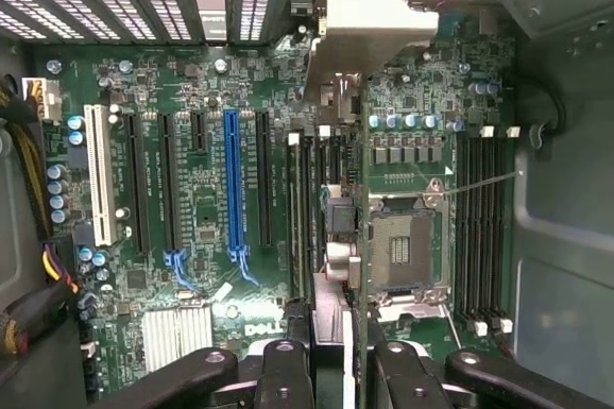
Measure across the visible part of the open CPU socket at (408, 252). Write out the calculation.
Real size ≈ 8.4 cm
Endpoints: (408, 197), (408, 313)
Size in the image = 313 - 197 = 116 px
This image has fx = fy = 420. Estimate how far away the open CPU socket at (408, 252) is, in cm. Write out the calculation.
Distance from the camera = focal length * real size / size in the image = 420 * 8.4 / 116 = 30.4 cm
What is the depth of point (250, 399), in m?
0.098
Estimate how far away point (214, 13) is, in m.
0.207
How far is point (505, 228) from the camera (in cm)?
31.7
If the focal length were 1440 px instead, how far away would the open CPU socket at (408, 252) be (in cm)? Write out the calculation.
Distance from the camera = focal length * real size / size in the image = 1440 * 8.4 / 116 = 104.3 cm
